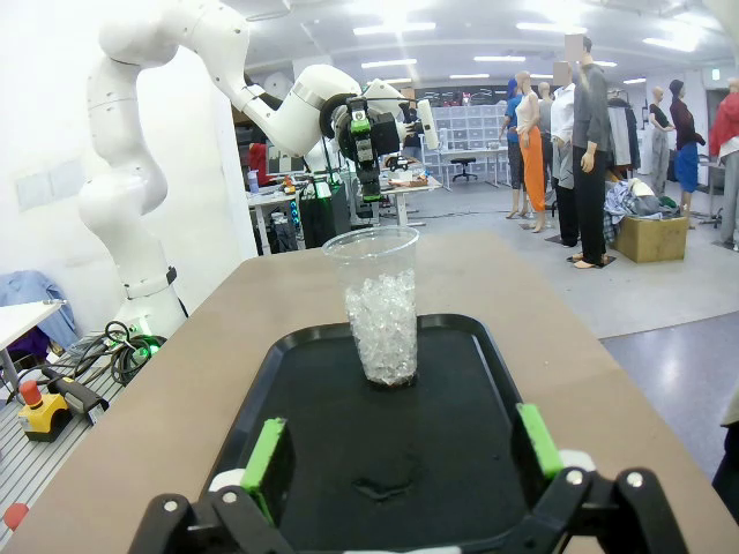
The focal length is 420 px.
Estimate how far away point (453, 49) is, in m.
4.842
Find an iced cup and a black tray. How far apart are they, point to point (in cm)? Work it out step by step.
Iced cup: pixel (373, 259), depth ≈ 34.7 cm
Black tray: pixel (407, 468), depth ≈ 29.7 cm
Offset across the image ≈ 16.2 cm
Depth offset = 34.7 − 29.7 = 5.0 cm
Straight-line distance = √(offset across the image² + depth offset²) = √(16.2² + 5.0²) = 17.0 cm
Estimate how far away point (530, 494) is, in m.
0.108
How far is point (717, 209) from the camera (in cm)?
344.2
